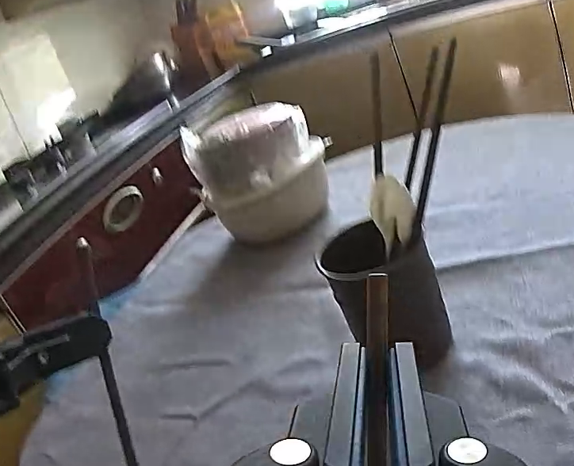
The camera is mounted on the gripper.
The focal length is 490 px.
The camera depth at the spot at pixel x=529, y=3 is 100.2 cm.
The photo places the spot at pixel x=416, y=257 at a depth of 31.7 cm.
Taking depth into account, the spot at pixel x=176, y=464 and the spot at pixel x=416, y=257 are 25.9 cm apart.
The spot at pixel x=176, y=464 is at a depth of 36.9 cm.
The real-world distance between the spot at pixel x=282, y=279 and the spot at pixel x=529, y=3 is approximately 96.6 cm.
